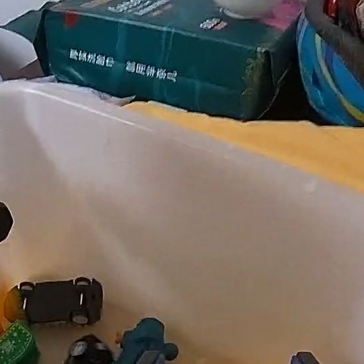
Q1. Looking at the black toy car at x=60, y=299, how wide is it? (in centimeters)
A1. 2.6 cm

Q2. Taking depth into account, what's the distance between the white bin at x=249, y=225 and the black toy car at x=60, y=299? (in centimeters)
A2. 12.6 cm

Q3. Distance of the black toy car at x=60, y=299 from the lens? (in centimeters)
A3. 27.8 cm

